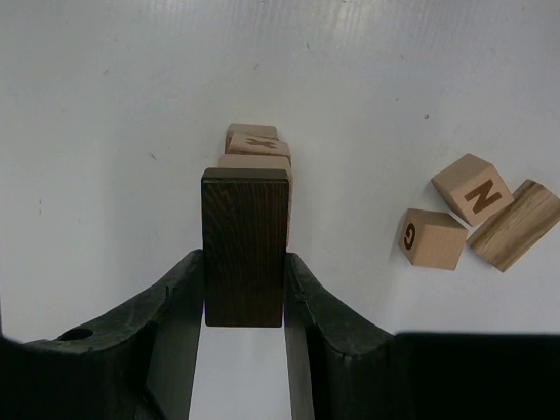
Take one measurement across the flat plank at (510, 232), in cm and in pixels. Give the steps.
Physical size ≈ 5.9 cm
Edges: (484, 259), (551, 192)
Size in pixels = sqrt((551 - 484)^2 + (259 - 192)^2) = 95 px
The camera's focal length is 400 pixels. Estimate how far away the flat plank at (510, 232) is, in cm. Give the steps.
Depth = focal length * physical size / size in pixels = 400 * 5.9 / 95 = 24.8 cm
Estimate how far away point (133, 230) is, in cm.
28.7
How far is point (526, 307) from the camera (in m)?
0.31
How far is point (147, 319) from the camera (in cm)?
8.4
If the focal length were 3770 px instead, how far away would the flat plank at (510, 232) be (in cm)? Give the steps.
Depth = focal length * physical size / size in pixels = 3770 * 5.9 / 95 = 234.1 cm
